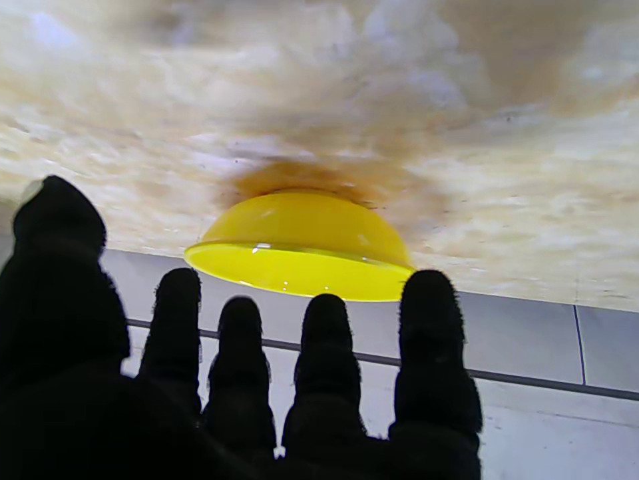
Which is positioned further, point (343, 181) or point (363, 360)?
point (363, 360)

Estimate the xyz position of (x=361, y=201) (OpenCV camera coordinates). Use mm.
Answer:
(24, -24, 229)

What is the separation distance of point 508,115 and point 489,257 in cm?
18.7

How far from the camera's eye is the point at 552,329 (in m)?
0.488

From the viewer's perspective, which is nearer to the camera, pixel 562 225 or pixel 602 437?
pixel 562 225

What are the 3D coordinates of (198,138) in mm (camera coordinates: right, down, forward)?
(-60, -50, 172)

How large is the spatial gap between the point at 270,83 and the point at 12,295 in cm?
11.0

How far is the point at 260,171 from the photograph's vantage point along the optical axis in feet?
0.662

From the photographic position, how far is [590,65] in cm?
11.9

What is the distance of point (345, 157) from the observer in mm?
179

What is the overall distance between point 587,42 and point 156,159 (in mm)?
186

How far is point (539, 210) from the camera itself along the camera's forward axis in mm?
219

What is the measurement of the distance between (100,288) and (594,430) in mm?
564

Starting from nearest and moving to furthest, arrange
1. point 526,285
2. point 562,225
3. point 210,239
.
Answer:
1. point 210,239
2. point 562,225
3. point 526,285

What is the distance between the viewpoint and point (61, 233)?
67mm

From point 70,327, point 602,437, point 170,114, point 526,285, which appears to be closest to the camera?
point 70,327

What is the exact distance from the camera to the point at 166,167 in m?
0.205

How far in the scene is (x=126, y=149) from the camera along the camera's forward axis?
18.9cm

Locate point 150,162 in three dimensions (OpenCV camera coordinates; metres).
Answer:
(-0.099, -0.046, 0.201)

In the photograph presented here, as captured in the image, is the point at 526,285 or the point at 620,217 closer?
the point at 620,217

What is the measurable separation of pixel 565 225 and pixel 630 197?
4.3 centimetres

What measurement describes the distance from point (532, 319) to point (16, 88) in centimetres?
54.8

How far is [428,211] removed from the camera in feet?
0.764
